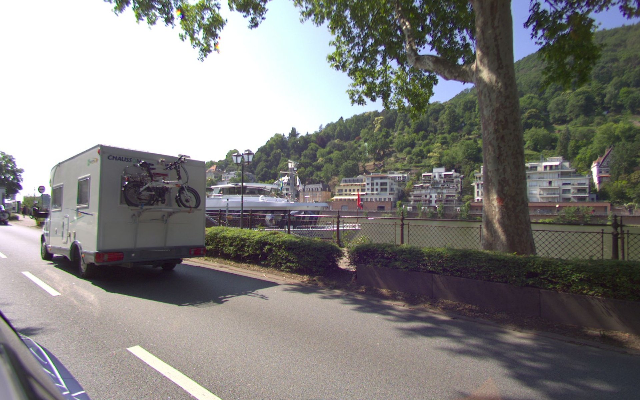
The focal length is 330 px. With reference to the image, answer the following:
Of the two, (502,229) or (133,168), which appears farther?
(502,229)

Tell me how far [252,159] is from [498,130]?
34.5 ft

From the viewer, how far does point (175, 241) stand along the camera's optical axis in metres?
6.40

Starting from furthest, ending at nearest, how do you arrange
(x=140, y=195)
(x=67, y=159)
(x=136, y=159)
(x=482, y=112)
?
(x=67, y=159), (x=482, y=112), (x=136, y=159), (x=140, y=195)

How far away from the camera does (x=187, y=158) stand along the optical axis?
6710mm

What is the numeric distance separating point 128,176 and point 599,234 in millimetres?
9652

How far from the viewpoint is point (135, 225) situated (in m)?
5.87

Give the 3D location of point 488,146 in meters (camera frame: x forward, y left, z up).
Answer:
(6.39, -3.33, 0.97)

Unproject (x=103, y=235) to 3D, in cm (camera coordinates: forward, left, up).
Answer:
(571, 364, -61)

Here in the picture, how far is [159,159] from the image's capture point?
20.6 feet

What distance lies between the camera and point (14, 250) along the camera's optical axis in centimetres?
1127

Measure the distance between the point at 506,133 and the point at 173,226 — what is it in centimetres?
652

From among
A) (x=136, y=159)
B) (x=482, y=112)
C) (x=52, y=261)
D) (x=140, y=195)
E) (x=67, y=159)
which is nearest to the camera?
(x=140, y=195)

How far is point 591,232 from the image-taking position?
24.2 ft

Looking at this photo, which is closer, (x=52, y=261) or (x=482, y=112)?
(x=482, y=112)

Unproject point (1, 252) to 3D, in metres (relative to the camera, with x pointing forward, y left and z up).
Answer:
(10.73, 10.12, -1.68)

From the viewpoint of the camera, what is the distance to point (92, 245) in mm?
6108

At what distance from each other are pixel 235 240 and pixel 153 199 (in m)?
3.30

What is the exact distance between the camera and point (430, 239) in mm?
9771

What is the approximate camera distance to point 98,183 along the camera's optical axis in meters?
6.27

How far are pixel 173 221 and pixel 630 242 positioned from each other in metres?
9.47

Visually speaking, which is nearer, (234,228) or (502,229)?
(502,229)

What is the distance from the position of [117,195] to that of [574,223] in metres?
9.49
